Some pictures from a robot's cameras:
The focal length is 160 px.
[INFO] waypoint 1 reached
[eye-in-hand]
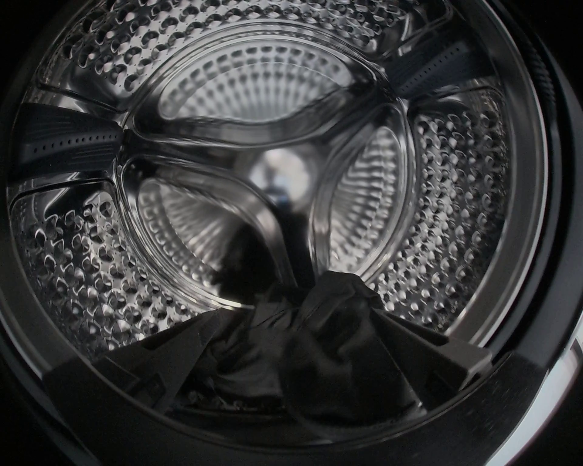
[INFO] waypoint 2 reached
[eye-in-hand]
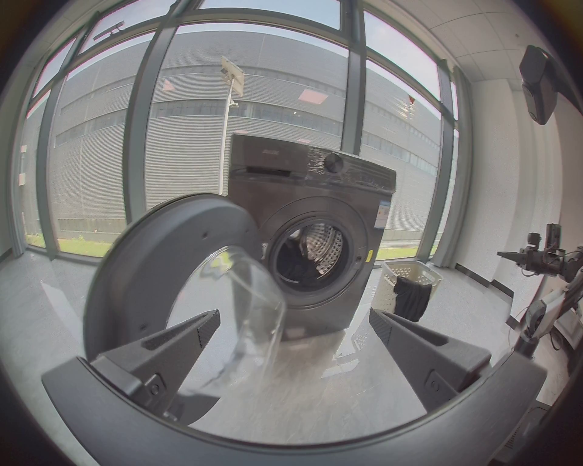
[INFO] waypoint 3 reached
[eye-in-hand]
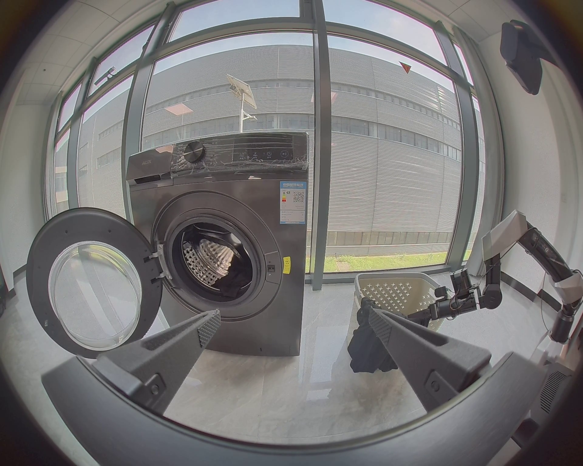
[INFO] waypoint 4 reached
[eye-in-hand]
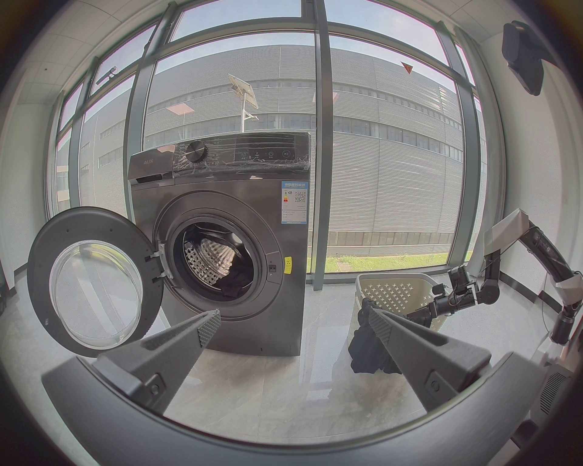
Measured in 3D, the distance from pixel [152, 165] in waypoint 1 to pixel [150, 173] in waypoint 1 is 1.1 cm.
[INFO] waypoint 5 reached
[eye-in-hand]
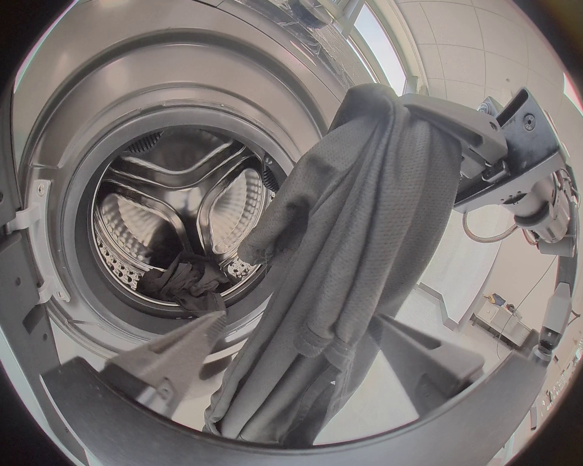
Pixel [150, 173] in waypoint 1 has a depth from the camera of 16.7 cm.
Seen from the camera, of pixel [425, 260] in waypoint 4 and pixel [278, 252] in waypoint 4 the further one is pixel [425, 260] in waypoint 4.
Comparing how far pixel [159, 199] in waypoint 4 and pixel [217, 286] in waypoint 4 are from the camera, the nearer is pixel [159, 199] in waypoint 4.
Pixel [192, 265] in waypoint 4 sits 54.1 cm from the camera.
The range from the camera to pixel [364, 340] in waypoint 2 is 71.4 cm.
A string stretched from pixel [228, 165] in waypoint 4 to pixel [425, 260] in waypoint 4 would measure 169.4 cm.
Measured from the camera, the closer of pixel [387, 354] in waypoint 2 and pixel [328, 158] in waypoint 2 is pixel [328, 158] in waypoint 2.
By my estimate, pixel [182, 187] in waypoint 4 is 38.2 cm from the camera.
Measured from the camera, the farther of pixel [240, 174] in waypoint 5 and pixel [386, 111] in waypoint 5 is pixel [240, 174] in waypoint 5.
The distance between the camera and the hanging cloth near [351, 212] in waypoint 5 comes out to 6.2 cm.
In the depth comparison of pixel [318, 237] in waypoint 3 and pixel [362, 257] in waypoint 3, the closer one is pixel [318, 237] in waypoint 3.
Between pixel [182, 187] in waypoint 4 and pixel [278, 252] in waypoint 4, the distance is 32.8 cm.
